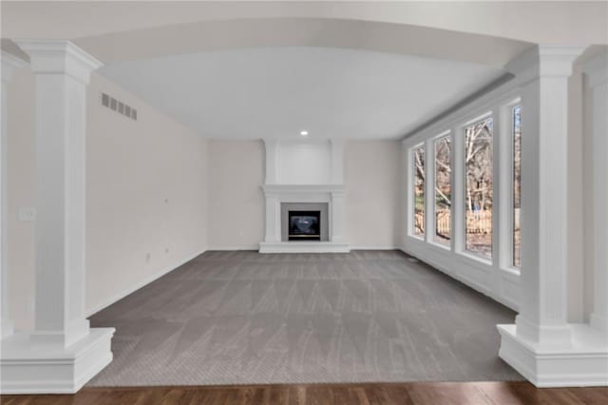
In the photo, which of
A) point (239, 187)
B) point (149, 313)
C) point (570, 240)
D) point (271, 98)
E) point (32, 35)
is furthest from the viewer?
point (239, 187)

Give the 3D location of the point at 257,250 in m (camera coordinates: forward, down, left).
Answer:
(8.10, 1.20, 1.15)

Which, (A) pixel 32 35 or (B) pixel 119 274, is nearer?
(A) pixel 32 35

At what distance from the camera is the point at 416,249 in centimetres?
707

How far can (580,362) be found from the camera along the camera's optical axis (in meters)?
2.28

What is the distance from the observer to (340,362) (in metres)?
2.56

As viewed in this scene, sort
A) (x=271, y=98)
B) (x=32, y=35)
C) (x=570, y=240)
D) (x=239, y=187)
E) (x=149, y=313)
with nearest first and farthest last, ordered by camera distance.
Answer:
(x=32, y=35) < (x=570, y=240) < (x=149, y=313) < (x=271, y=98) < (x=239, y=187)

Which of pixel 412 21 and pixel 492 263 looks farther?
pixel 492 263

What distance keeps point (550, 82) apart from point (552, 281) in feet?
4.75

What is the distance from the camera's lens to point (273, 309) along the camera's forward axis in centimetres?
381

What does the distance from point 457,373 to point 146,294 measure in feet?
12.7

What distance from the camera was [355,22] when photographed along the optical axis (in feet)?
7.48

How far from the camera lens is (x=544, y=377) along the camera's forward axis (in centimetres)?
226

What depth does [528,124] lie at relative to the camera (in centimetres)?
246

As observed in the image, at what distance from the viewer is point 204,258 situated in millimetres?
7078

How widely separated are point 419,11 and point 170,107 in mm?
4216

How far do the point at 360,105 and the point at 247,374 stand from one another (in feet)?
13.4

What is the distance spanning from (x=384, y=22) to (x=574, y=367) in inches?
109

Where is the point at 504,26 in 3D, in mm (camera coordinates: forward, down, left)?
(2309, -1255, -1431)

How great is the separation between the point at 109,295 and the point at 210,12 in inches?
139

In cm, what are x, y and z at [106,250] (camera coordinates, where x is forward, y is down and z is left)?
(401, 59, 244)

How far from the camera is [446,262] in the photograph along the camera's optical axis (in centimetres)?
563

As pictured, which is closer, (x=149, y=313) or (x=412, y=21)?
(x=412, y=21)
